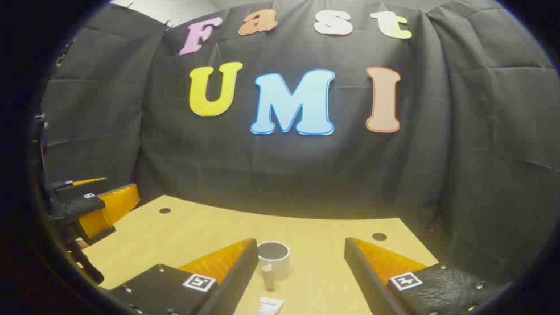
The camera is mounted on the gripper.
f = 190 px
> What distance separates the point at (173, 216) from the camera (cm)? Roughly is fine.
60
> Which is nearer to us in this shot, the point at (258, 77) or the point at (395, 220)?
point at (395, 220)
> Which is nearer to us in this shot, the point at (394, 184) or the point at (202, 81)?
point at (394, 184)
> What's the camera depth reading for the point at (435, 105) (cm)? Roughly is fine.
54
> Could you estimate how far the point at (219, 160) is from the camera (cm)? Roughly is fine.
82
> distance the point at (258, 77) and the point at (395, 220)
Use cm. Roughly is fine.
89
